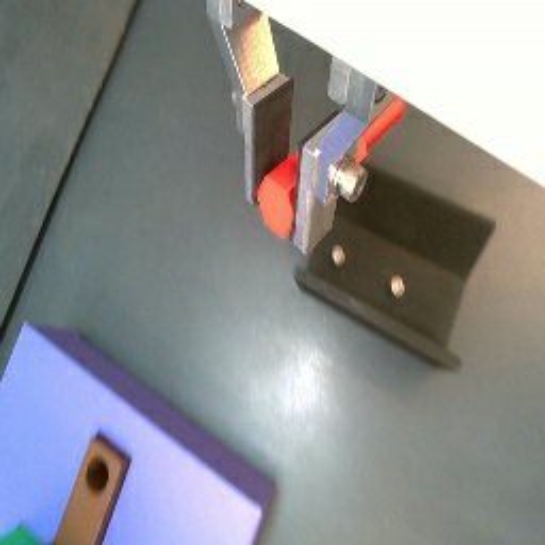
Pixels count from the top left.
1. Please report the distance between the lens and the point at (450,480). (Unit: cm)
24.9 centimetres.
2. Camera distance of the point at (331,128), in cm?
11.3 centimetres.
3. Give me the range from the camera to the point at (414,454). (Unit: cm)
25.7 centimetres.
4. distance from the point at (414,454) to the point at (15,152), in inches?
16.6 inches.
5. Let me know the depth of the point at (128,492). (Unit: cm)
24.3 centimetres.
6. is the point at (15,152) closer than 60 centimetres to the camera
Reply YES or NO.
YES.
